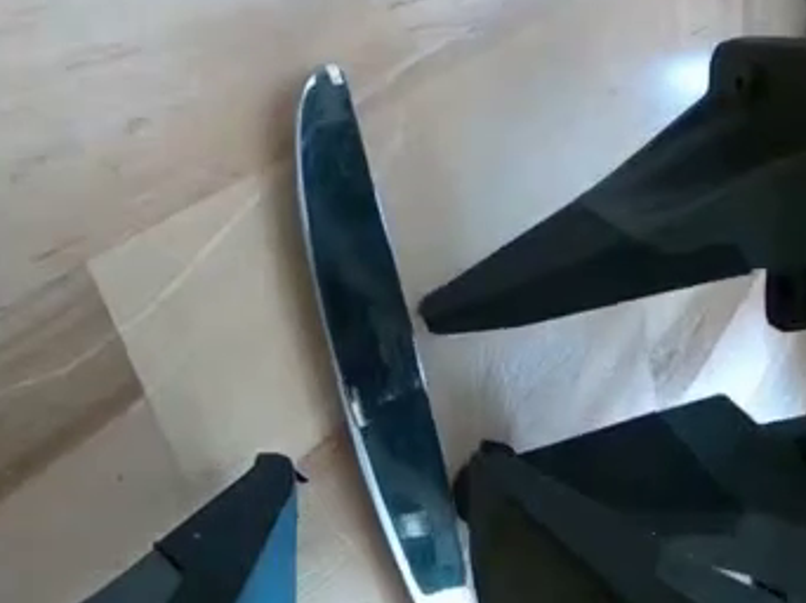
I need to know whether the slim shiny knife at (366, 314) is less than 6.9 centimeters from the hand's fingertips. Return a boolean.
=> true
